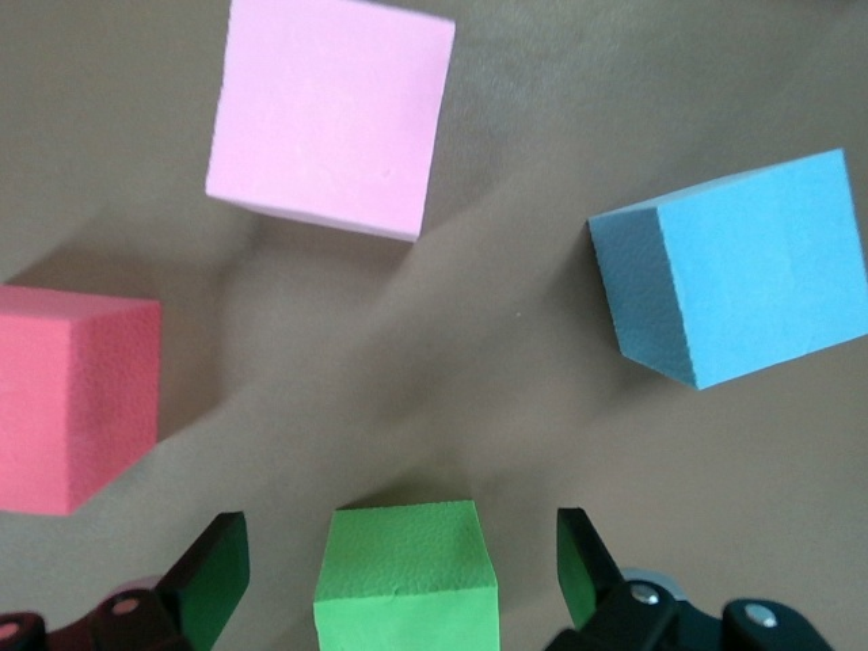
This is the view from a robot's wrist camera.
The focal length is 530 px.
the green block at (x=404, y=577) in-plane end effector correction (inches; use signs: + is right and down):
[+0.0, +1.0]
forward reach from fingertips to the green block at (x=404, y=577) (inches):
0.3
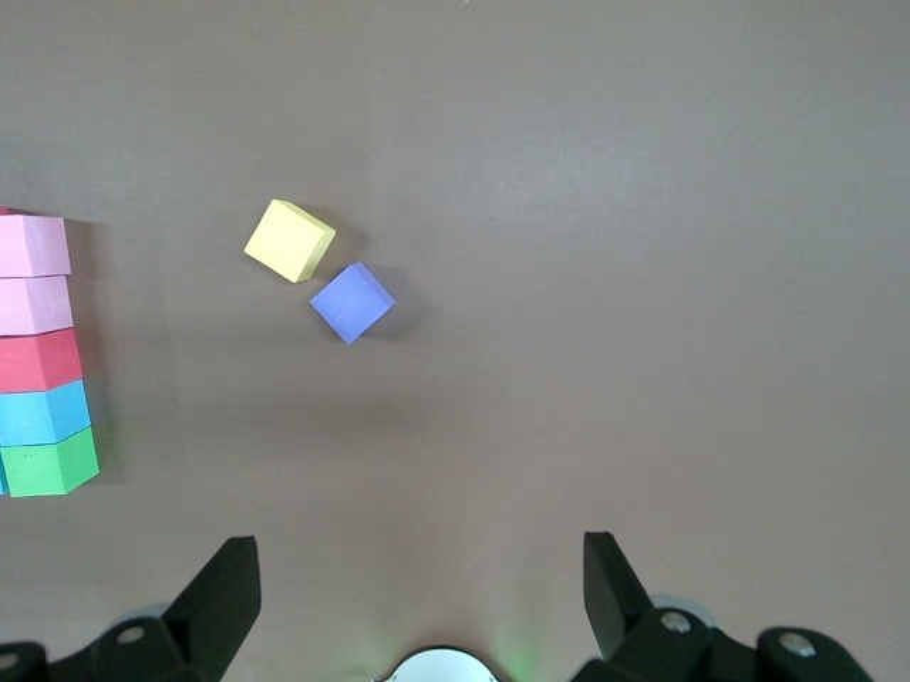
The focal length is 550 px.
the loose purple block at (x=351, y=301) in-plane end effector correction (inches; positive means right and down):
[-3.7, -2.2]
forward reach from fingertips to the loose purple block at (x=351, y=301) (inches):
16.3
